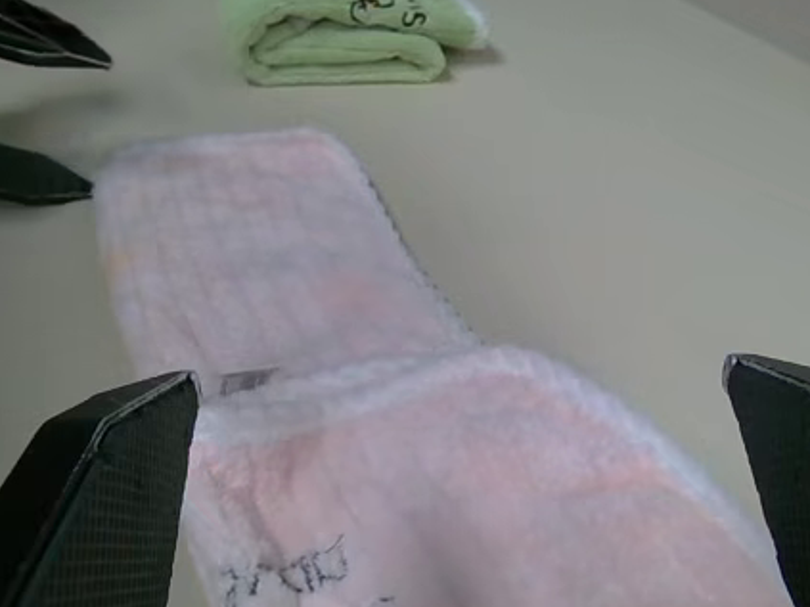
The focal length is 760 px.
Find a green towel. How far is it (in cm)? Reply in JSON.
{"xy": [318, 6], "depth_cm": 42.7}
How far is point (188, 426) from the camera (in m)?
0.097
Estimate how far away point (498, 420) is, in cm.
23.1
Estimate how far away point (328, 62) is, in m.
0.446
